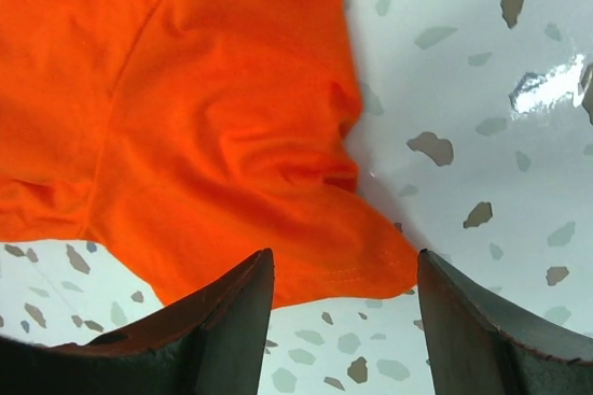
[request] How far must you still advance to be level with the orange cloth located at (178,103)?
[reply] 7.1 centimetres.
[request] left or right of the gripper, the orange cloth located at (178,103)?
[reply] Left.
